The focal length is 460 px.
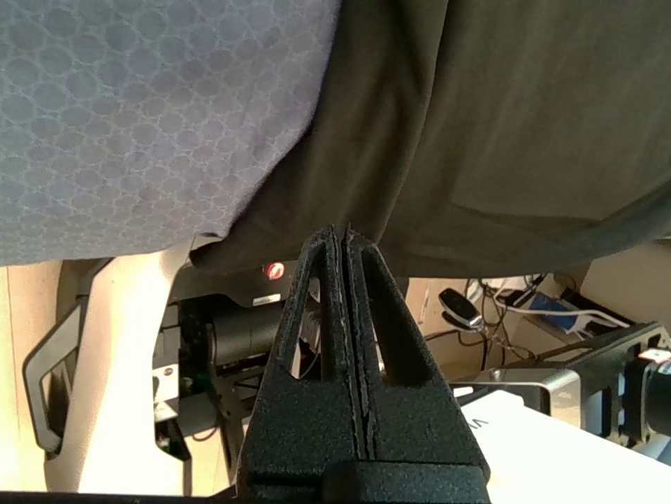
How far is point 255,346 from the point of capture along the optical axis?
61.2 cm

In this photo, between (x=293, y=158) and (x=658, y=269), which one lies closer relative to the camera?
(x=293, y=158)

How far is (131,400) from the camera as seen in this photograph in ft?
1.57

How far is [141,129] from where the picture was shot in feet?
0.41

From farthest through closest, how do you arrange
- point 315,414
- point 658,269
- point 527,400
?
point 658,269 → point 527,400 → point 315,414

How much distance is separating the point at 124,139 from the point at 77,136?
12 millimetres

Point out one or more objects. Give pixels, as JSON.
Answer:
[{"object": "garment", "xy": [515, 126]}]

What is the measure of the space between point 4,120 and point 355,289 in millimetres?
97

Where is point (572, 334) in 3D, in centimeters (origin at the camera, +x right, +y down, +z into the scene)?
(62.3, 21.8, 125.3)

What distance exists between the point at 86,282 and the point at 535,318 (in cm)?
118.6

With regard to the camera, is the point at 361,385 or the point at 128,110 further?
the point at 128,110

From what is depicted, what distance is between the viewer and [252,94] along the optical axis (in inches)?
5.41

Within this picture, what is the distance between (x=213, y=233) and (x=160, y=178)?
4.3 cm

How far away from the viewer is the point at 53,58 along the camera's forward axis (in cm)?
10.6

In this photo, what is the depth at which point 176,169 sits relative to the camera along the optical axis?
0.14 metres

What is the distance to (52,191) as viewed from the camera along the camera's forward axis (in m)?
0.12

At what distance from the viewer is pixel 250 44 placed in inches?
4.95

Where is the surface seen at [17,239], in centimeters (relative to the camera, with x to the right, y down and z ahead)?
(-9.9, -0.4, 13.4)
